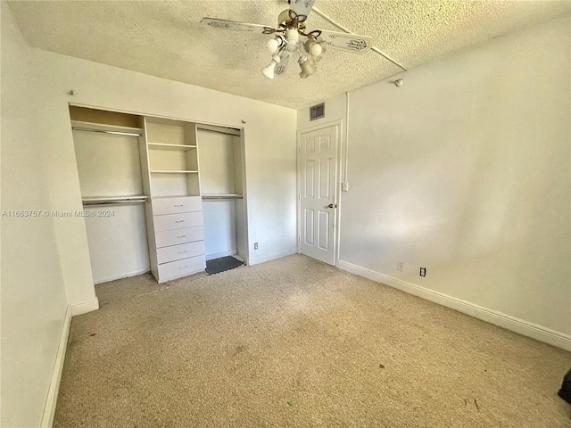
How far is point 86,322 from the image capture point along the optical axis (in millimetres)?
2086

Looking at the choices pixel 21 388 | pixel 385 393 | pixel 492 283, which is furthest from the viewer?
pixel 492 283

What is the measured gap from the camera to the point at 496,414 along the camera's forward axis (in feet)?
4.06

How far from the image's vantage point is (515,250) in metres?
1.85

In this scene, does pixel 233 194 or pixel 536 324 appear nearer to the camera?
pixel 536 324

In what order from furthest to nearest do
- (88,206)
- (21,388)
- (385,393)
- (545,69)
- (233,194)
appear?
1. (233,194)
2. (88,206)
3. (545,69)
4. (385,393)
5. (21,388)

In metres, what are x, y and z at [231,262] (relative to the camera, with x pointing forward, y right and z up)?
(3.56, -0.85, -0.77)

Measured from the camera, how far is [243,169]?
10.8 feet

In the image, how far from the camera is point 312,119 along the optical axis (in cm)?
343

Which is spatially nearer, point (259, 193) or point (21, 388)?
point (21, 388)

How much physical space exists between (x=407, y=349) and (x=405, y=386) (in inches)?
13.7

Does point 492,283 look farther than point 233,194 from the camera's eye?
No

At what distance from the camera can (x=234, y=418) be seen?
1.23 meters

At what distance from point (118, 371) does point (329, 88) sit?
133 inches

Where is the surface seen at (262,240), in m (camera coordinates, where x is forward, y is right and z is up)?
(3.56, -0.36, -0.42)

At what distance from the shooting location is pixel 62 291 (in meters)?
1.97

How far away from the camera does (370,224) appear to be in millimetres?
2850

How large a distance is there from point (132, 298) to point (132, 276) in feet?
2.15

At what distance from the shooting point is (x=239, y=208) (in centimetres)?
364

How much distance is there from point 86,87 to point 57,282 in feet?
5.84

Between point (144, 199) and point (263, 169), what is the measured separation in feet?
5.40

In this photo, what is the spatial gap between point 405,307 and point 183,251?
2.70 meters

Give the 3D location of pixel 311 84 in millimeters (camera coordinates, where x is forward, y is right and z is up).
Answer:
(2660, 312, 1537)
